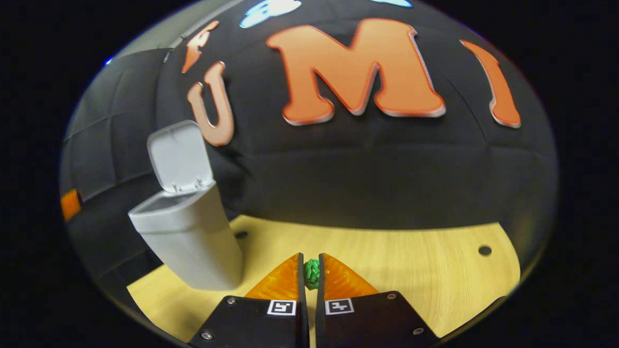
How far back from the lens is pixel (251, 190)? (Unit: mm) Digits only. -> 551
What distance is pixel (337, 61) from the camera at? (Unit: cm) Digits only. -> 30.3
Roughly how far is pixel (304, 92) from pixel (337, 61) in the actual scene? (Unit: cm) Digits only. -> 12.4
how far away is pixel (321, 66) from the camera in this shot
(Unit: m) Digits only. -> 0.320
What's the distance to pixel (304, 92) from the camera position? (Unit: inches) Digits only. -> 14.3
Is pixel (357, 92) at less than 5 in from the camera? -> no
